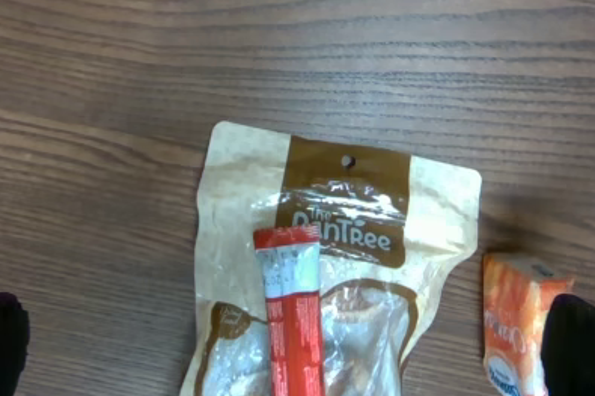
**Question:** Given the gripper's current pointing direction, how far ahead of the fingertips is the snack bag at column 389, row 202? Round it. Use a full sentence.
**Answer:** Moving straight along its axis, the tool tip reaches the level of the snack bag at column 389, row 202 after 15 cm.

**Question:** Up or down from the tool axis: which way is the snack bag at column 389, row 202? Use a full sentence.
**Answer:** To aim directly at the snack bag at column 389, row 202, the end effector must shift, in its own frame, down.

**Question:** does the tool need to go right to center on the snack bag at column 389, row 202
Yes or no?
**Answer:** Yes

